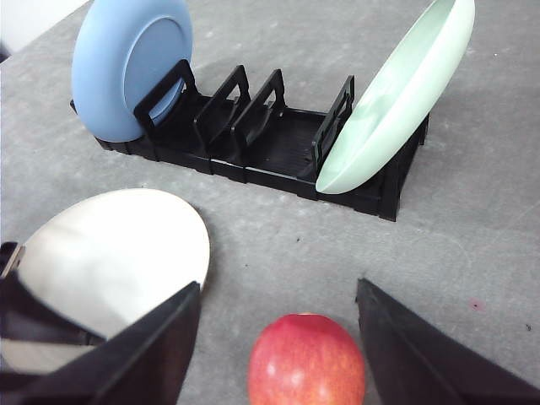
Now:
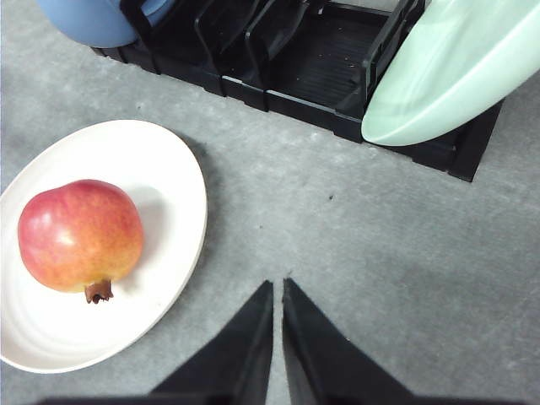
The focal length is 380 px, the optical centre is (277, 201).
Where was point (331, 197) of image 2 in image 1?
[298, 239]
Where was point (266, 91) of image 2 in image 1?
[245, 168]
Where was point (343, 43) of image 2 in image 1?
[299, 135]
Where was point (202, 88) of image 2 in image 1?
[194, 169]
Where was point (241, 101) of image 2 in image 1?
[225, 177]
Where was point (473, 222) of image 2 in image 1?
[399, 247]
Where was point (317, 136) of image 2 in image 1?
[285, 197]
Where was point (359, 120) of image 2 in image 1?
[313, 183]
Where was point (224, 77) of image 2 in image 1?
[212, 160]
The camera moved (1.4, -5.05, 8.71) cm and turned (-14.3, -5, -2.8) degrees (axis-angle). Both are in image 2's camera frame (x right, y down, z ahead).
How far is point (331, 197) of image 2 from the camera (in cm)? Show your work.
Match in image 1: (298, 239)
Lens distortion: small
With the camera's turn undone = (298, 239) rotated by (14.3, 5, 2.8) degrees = (332, 145)
Parallax in y = 145 − 197 = -52 px
Pixels from centre = 145 − 201 = -56 px
Depth = (focal length × move down − pixels from centre × move ahead) / parallax = (380 × (-5.05) − (-56) × 8.71) / (-52) = (-1919 − (-487.76)) / (-52) = -1431.24 / (-52) = 27.5 cm
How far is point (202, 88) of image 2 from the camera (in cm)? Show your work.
Match in image 1: (194, 169)
Lens distortion: small
With the camera's turn undone = (194, 169) rotated by (14.3, 5, 2.8) degrees = (229, 67)
Parallax in x = 229 − 202 = 27 px
Pixels from centre = 229 − 277 = -48 px
Depth = (focal length × move right − pixels from centre × move ahead) / parallax = (380 × 1.4 − (-48) × 8.71) / 27 = (532 − (-418.08)) / 27 = 950.08 / 27 = 35.2 cm
